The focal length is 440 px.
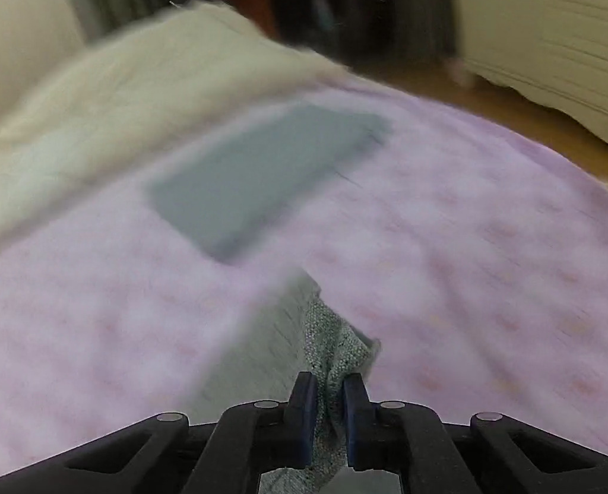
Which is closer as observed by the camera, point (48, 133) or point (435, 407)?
point (435, 407)

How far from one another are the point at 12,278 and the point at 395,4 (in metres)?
2.074

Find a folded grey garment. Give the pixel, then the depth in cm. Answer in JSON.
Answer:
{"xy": [269, 178], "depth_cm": 54.5}

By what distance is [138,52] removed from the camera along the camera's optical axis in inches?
39.64

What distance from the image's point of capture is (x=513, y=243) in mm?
366

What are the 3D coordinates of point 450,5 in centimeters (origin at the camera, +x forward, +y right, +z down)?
(170.2, 62.9, -109.7)

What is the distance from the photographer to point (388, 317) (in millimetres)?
343

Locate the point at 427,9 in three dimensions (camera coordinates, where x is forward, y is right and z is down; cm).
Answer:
(186.5, 56.9, -115.3)

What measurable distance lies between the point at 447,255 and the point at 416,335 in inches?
3.63

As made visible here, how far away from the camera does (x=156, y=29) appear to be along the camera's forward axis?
1071 millimetres

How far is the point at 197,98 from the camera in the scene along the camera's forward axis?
776 mm

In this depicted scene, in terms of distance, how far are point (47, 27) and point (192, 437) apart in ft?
6.585

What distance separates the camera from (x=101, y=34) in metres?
1.752

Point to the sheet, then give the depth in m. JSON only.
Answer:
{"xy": [512, 302], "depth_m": 0.318}

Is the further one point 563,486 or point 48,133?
point 48,133

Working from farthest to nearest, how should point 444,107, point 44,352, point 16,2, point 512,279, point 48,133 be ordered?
point 16,2
point 48,133
point 444,107
point 44,352
point 512,279

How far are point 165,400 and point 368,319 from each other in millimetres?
178

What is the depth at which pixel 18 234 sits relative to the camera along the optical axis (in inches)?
28.33

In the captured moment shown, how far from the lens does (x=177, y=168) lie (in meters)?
0.639

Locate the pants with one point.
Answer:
(334, 337)
